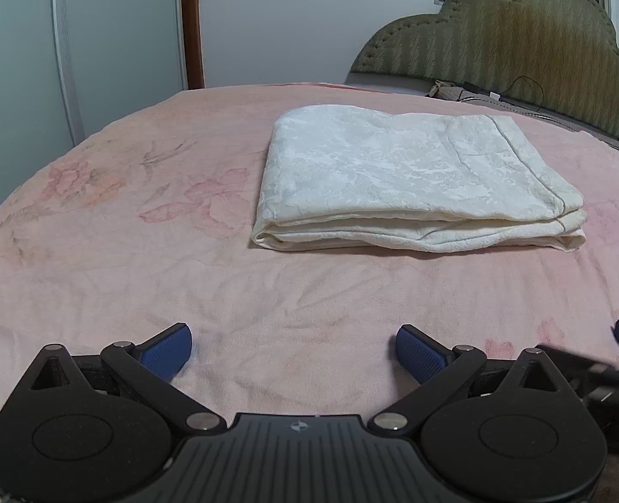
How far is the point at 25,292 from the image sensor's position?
16.3 centimetres

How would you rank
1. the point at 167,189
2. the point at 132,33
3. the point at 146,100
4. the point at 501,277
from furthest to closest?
1. the point at 146,100
2. the point at 132,33
3. the point at 167,189
4. the point at 501,277

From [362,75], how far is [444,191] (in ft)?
4.901

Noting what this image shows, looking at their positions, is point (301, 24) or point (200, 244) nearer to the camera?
point (200, 244)

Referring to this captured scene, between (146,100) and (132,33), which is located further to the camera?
(146,100)

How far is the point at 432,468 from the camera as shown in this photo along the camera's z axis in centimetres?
4.7

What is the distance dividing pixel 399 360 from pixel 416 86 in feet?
5.374

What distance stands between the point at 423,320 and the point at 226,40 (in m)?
1.784

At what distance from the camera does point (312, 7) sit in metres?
1.271

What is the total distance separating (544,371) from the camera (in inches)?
2.91

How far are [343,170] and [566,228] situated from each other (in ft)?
0.676

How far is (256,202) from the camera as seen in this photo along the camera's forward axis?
0.261m

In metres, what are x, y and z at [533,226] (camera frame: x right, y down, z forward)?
(0.181, -0.020, 0.213)

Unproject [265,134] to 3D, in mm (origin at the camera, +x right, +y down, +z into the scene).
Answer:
(-54, -149, 388)

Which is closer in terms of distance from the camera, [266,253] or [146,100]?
[266,253]

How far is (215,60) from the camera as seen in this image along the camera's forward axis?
1.486 m

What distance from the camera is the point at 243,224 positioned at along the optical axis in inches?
9.33

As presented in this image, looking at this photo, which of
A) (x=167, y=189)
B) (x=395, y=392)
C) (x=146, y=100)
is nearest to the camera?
(x=395, y=392)

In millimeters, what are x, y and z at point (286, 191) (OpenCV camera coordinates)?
(-15, -40, 215)

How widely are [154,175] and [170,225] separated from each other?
0.106 meters

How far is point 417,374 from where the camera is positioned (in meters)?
0.122

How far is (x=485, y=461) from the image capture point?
45 mm

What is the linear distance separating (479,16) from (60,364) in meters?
1.869
